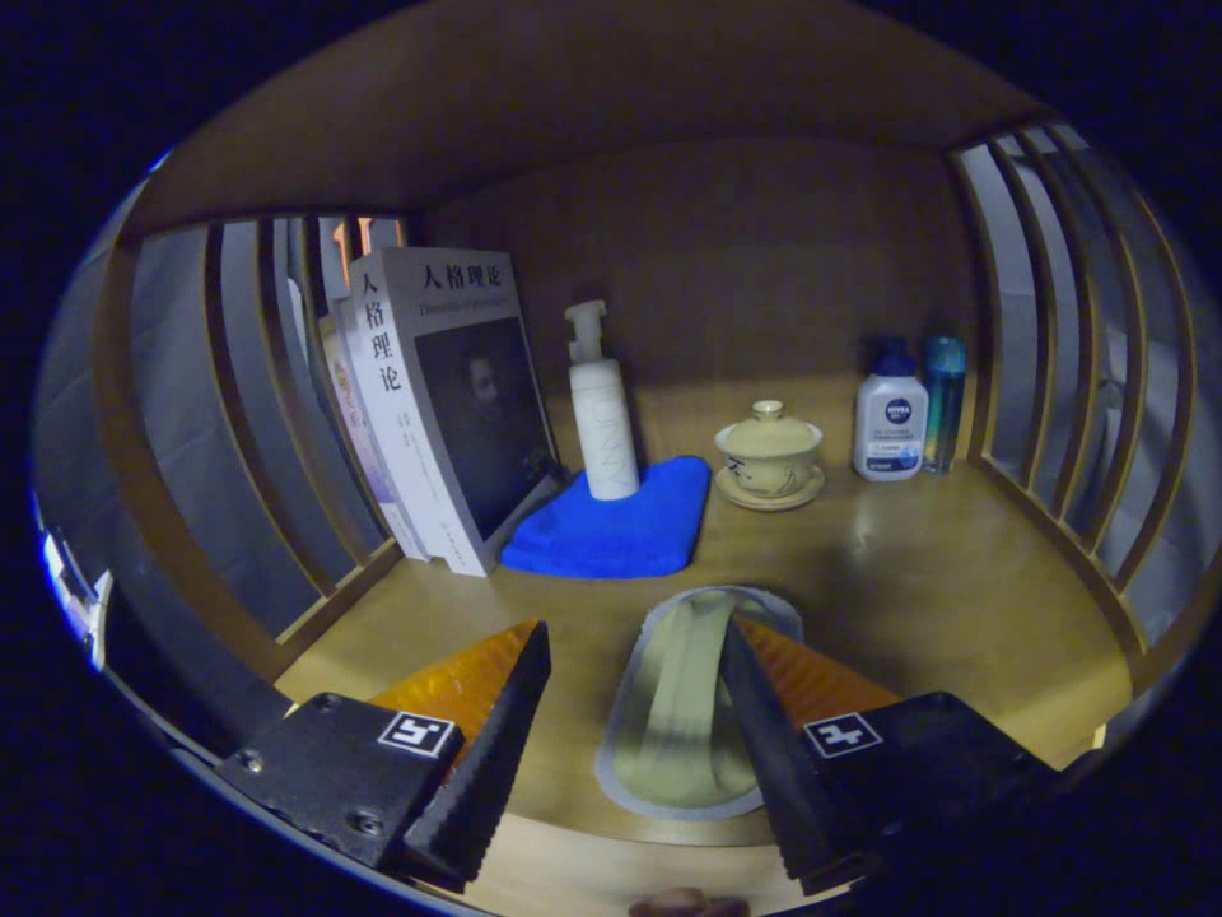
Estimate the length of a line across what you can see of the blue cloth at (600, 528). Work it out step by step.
Real size: about 14.5 cm
Edge pixels: (507, 545), (701, 510)
Size in pixels = sqrt((701 - 507)^2 + (545 - 510)^2) = 197 px
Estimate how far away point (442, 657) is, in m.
0.197
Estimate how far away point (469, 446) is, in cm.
27.0
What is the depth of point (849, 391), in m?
0.321
